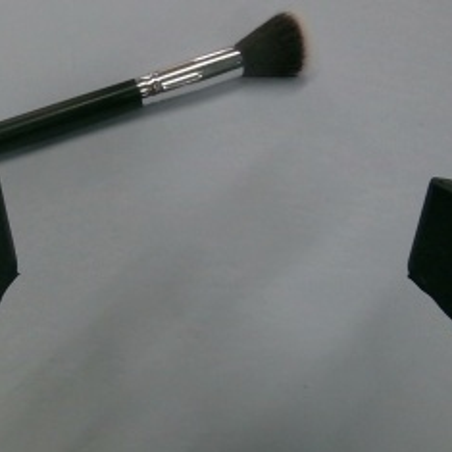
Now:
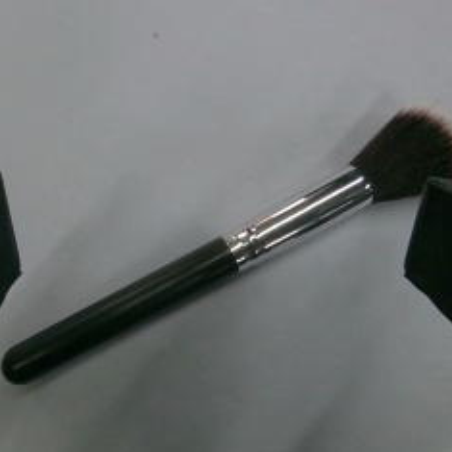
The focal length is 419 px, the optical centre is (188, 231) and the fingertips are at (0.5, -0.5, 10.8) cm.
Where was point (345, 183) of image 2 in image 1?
[225, 54]
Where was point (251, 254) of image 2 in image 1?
[152, 91]
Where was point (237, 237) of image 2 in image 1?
[143, 78]
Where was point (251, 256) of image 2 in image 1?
[152, 93]
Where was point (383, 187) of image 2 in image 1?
[255, 68]
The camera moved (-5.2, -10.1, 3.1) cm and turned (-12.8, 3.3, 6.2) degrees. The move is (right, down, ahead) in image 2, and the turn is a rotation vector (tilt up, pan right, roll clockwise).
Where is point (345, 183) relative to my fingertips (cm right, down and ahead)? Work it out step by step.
In image 1: (225, 54)
Lens distortion: small
Without the rotation = (225, 54) rotated by (12.8, -3.3, -6.2) degrees = (177, -72)
Disparity in y = -72 − 183 = -255 px
Pixels from centre = -72 − 231 = -303 px
Depth = (focal length × move down − pixels from centre × move ahead) / disparity = (419 × (-10.1) − (-303) × 3.1) / (-255) = (-4231.9 − (-939.3)) / (-255) = -3292.6 / (-255) = 12.9 cm
Right of the camera = (x − centre x) × depth / focal length = (345 − 188) × 12.9 / 419 = 4.8 cm
Down from the camera = (y − centre y) × depth / focal length = (183 − 231) × 12.9 / 419 = -1.5 cm
From the fingertips = (right, down, depth) − fingertips = (4.8, -1.5, 12.9) − (0.5, -0.5, 10.8) = (4.3, -1.0, 2.1) cm
Between the fingers? no
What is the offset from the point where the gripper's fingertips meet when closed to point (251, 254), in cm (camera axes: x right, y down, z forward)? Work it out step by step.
In image 1: (152, 91)
Lens distortion: small
Without the rotation = (152, 91) rotated by (12.8, -3.3, -6.2) degrees = (100, -18)
Disparity in y = -18 − 254 = -272 px
Pixels from centre = -18 − 231 = -249 px
Depth = (focal length × move down − pixels from centre × move ahead) / disparity = (419 × (-10.1) − (-249) × 3.1) / (-272) = (-4231.9 − (-771.9)) / (-272) = -3460 / (-272) = 12.7 cm
Right of the camera = (x − centre x) × depth / focal length = (251 − 188) × 12.7 / 419 = 1.9 cm
Down from the camera = (y − centre y) × depth / focal length = (254 − 231) × 12.7 / 419 = 0.7 cm
From the fingertips = (right, down, depth) − fingertips = (1.9, 0.7, 12.7) − (0.5, -0.5, 10.8) = (1.4, 1.2, 1.9) cm
Between the fingers? maybe
